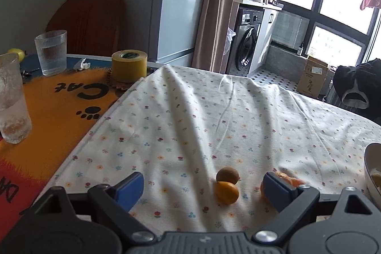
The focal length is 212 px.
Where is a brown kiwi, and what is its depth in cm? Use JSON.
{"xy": [227, 174], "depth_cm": 23.9}
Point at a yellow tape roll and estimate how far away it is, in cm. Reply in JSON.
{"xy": [129, 65], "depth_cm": 40.0}
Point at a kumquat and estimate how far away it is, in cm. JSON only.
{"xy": [227, 192], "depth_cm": 22.2}
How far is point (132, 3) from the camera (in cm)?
82.6
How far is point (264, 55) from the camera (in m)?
2.575
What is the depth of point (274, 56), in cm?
262.9
